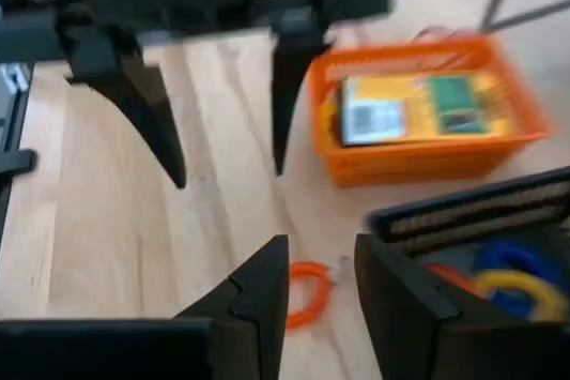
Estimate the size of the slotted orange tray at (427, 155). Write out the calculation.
Physical size ≈ 14.5 cm
Edges: (311, 123), (531, 98)
Apparent size = sqrt((531 - 311)^2 + (123 - 98)^2) = 221 px
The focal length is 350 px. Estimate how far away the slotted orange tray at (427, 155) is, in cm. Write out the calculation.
Depth = focal length * physical size / apparent size = 350 * 14.5 / 221 = 23.0 cm
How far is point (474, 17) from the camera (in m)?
0.361
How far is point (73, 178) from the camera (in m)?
0.295
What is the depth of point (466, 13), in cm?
36.7
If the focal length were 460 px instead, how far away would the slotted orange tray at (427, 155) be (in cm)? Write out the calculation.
Depth = focal length * physical size / apparent size = 460 * 14.5 / 221 = 30.2 cm
